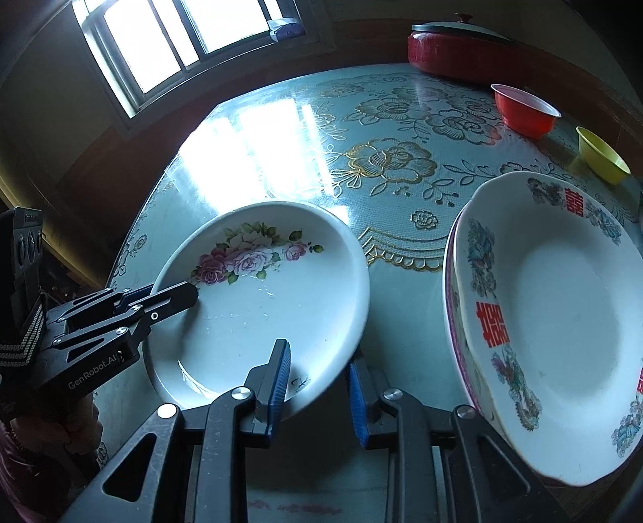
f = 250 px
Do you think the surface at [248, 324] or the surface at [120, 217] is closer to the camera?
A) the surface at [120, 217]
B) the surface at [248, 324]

B

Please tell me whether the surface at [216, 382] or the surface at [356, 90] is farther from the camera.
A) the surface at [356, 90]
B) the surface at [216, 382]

A

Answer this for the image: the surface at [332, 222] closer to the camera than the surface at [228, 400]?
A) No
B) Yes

A

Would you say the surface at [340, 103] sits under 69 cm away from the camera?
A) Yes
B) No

A

